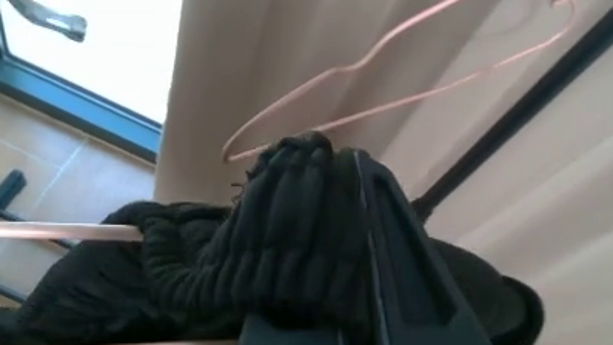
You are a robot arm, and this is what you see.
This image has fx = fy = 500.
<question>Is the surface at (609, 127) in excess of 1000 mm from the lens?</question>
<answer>No</answer>
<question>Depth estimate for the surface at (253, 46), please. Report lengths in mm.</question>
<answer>That's 758 mm.</answer>
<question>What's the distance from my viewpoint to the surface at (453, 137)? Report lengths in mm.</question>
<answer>Approximately 754 mm.</answer>
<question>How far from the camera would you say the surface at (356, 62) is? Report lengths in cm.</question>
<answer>Depth: 71.3 cm.</answer>
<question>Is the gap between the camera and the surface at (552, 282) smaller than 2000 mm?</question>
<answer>Yes</answer>
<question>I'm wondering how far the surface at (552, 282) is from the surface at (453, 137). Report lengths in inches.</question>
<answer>That's roughly 16.8 in.</answer>
